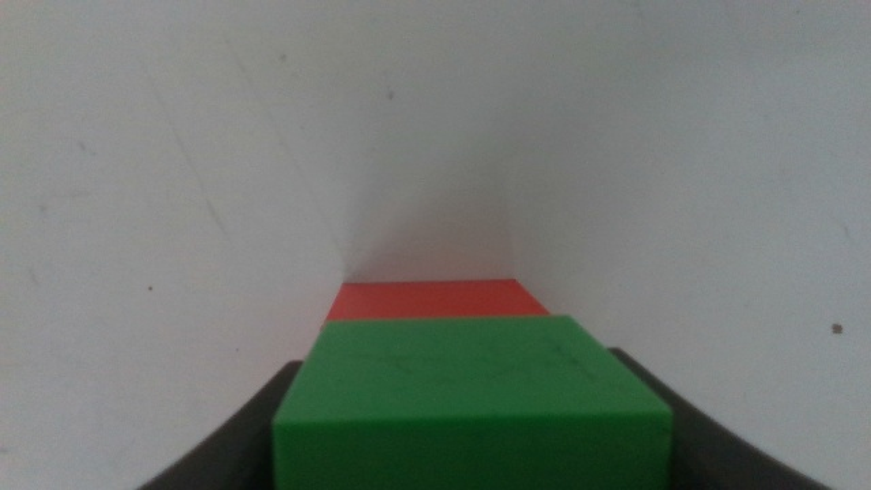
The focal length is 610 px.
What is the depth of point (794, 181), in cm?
17.2
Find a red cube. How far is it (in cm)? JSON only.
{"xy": [432, 298], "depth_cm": 15.9}
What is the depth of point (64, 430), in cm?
17.4
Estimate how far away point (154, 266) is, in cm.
17.0
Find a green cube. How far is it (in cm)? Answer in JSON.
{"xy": [470, 402], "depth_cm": 8.2}
